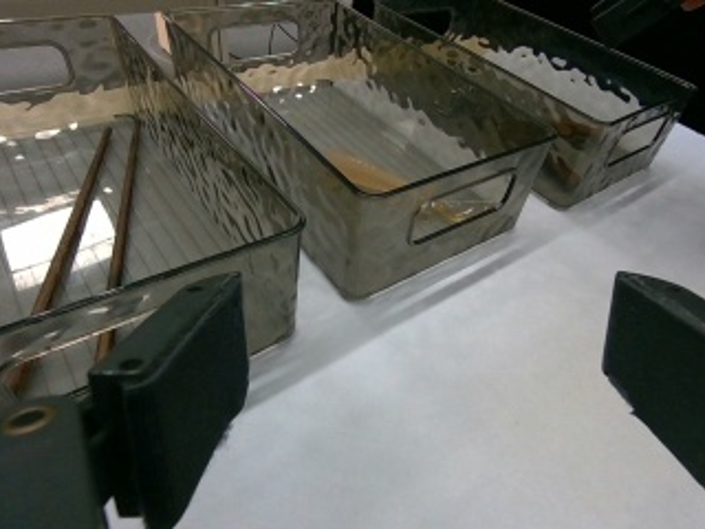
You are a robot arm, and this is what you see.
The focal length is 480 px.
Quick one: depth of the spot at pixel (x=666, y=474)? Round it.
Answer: From the viewpoint of this photo, the spot at pixel (x=666, y=474) is 21 centimetres away.
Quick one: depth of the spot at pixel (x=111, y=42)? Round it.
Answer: From the viewpoint of this photo, the spot at pixel (x=111, y=42) is 36 centimetres away.
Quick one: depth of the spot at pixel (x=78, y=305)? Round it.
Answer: From the viewpoint of this photo, the spot at pixel (x=78, y=305) is 16 centimetres away.
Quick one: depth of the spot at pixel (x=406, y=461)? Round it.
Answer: From the viewpoint of this photo, the spot at pixel (x=406, y=461) is 21 centimetres away.
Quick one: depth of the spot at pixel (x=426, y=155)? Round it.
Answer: From the viewpoint of this photo, the spot at pixel (x=426, y=155) is 40 centimetres away.
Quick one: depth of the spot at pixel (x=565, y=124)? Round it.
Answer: From the viewpoint of this photo, the spot at pixel (x=565, y=124) is 33 centimetres away.
